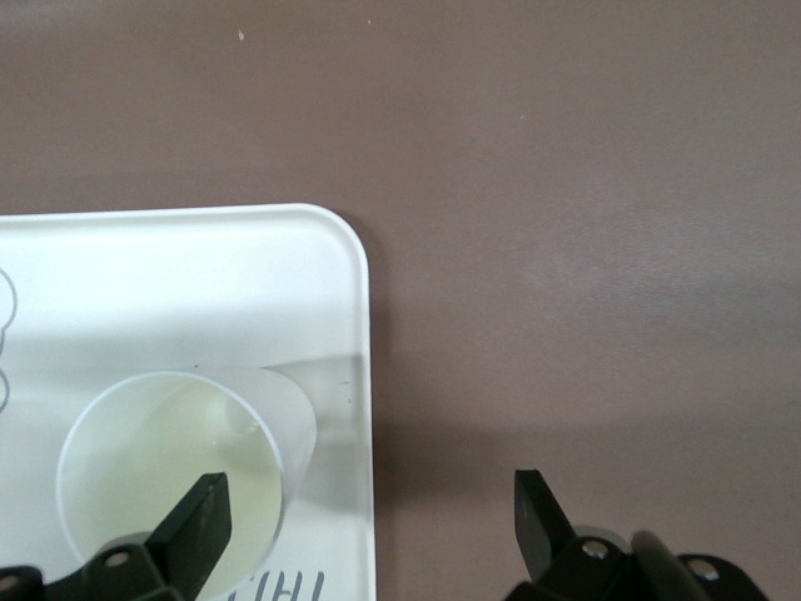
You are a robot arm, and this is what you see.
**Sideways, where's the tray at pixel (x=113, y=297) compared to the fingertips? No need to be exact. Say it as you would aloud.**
thirteen centimetres to the left

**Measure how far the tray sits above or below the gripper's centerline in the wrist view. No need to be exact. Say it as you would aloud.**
five centimetres up

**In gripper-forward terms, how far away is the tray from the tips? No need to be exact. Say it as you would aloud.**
nine centimetres

